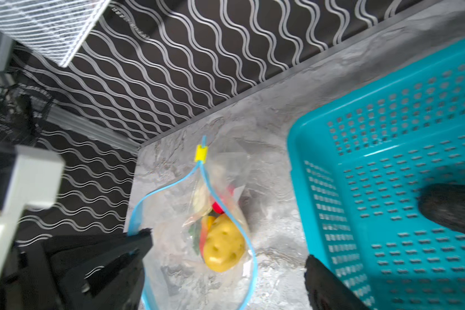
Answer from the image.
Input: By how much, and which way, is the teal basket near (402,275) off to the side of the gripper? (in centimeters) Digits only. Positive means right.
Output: 20.8
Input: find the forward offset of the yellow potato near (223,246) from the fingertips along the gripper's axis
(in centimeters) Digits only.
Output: 14.9
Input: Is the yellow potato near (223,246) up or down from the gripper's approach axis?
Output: down
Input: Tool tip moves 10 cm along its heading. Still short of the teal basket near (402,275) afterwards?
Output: No
